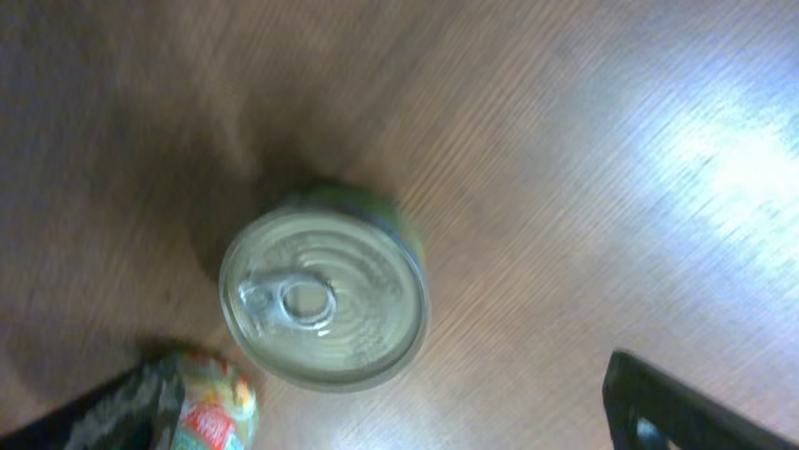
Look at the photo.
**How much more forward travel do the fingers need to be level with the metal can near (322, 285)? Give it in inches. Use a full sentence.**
The gripper's remaining advance to be level with the metal can near (322, 285) is 1.9 inches.

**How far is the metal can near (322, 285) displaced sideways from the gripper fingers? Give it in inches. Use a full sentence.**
The arm's lateral step to align the jaws with the metal can near (322, 285) is 1.0 inches to the left.

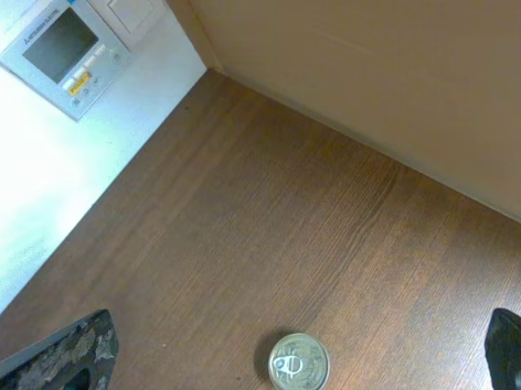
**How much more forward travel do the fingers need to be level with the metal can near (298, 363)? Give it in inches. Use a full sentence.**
The gripper's remaining advance to be level with the metal can near (298, 363) is 9.7 inches.

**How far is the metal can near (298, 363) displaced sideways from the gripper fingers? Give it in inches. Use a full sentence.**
The arm's lateral step to align the jaws with the metal can near (298, 363) is 0.3 inches to the left.

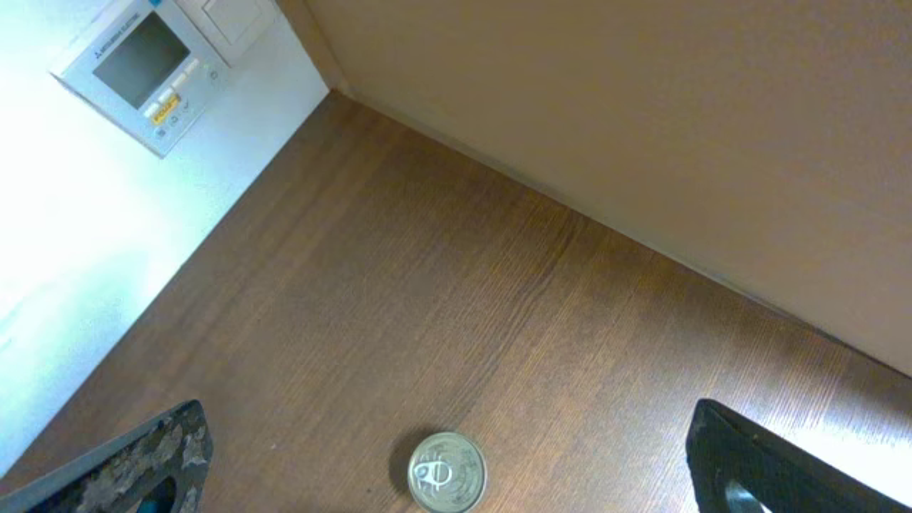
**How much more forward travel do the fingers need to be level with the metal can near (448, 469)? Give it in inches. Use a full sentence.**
The gripper's remaining advance to be level with the metal can near (448, 469) is 9.7 inches.

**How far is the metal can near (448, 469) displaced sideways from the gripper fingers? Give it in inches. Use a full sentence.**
The arm's lateral step to align the jaws with the metal can near (448, 469) is 0.2 inches to the left.

